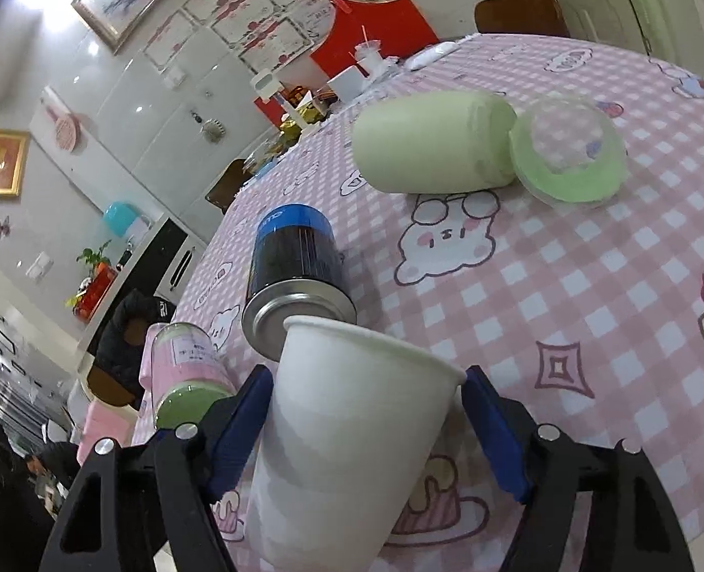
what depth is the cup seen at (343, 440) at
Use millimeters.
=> approx. 82 mm
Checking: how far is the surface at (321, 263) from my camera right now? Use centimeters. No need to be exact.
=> approx. 17 cm
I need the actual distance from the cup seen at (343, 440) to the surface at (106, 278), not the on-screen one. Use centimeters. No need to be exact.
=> approx. 145 cm
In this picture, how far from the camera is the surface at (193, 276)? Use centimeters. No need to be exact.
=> approx. 59 cm
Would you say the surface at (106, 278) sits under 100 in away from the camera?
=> yes
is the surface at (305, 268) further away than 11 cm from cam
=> yes
